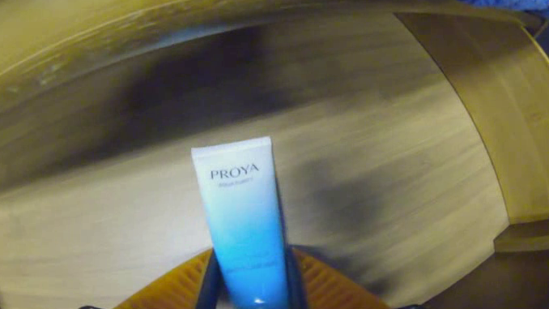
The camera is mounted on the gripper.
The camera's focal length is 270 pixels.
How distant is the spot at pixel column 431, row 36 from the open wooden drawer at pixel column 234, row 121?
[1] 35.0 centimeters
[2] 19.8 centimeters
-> [2] 19.8 centimeters
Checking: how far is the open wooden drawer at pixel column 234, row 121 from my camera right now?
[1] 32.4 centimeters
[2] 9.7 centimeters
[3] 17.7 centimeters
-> [3] 17.7 centimeters
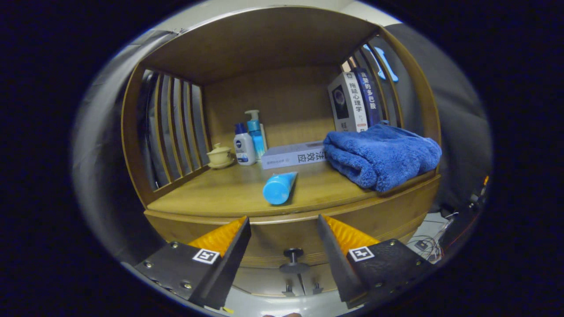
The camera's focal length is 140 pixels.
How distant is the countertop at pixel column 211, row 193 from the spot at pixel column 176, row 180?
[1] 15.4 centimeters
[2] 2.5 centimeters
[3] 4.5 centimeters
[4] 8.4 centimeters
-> [1] 15.4 centimeters
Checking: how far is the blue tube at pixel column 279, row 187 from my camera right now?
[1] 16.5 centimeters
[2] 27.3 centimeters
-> [1] 16.5 centimeters
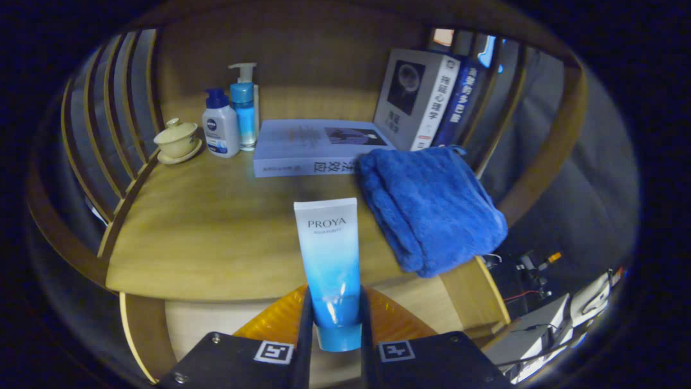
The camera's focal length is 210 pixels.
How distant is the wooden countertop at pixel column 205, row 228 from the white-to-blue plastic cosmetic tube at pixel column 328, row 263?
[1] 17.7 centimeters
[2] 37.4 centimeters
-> [1] 17.7 centimeters
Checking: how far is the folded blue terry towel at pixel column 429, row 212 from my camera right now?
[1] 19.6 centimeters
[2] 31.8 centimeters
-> [1] 19.6 centimeters
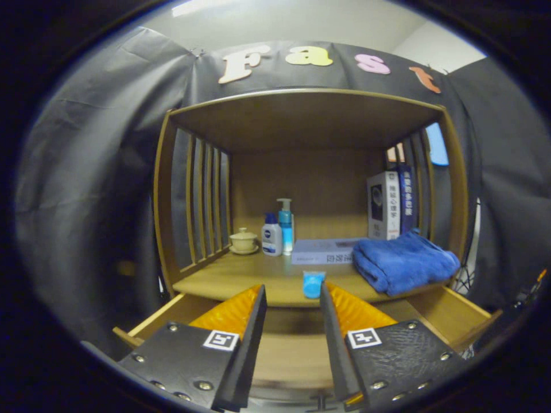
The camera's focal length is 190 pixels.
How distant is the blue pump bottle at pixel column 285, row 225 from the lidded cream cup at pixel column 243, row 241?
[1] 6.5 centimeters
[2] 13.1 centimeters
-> [2] 13.1 centimeters
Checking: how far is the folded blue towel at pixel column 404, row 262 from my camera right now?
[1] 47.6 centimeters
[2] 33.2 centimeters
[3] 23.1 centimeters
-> [3] 23.1 centimeters
